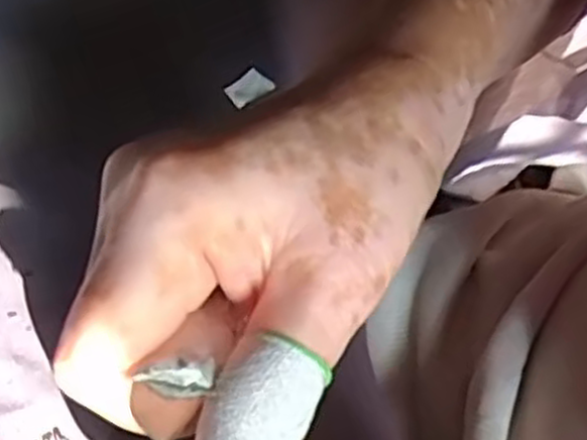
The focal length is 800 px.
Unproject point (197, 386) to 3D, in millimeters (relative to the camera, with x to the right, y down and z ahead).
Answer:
(-20, 34, 159)

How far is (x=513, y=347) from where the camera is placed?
356 mm

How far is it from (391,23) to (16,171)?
18.8 cm

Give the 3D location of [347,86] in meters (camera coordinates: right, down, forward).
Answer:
(0.013, -0.033, 0.199)

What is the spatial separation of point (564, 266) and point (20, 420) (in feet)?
0.84

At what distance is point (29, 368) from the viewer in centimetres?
28.8

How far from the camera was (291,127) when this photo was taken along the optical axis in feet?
0.60

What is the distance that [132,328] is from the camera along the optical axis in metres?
0.16

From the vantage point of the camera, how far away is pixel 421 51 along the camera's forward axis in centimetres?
21.8

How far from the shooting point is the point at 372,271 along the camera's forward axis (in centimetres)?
17.8

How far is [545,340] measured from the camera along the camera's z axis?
36.0 cm

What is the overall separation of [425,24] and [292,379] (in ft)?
0.38

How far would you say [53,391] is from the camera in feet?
0.93

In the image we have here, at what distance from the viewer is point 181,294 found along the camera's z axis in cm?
16.5

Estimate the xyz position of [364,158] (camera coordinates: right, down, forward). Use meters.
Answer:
(0.016, -0.014, 0.184)
